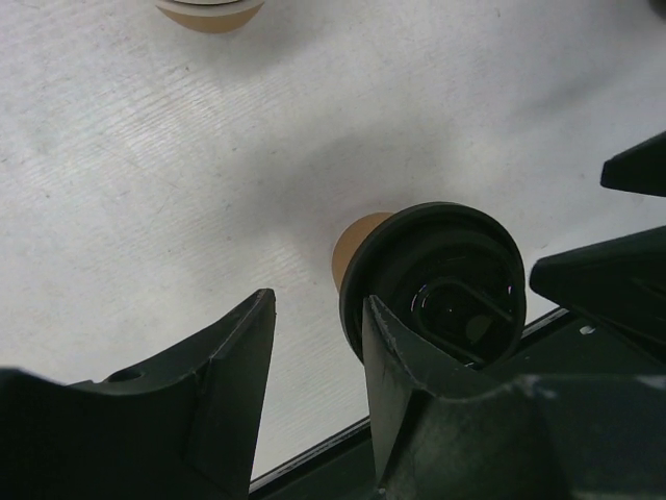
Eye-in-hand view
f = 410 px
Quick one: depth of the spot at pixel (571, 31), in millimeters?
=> about 269mm
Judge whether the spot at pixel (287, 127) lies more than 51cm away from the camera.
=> no
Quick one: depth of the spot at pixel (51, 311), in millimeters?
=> about 245mm
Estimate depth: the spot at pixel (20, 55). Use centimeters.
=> about 20.8cm
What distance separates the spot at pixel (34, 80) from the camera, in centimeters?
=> about 21.2cm
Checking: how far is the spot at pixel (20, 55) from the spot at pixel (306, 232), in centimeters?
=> about 17.8cm
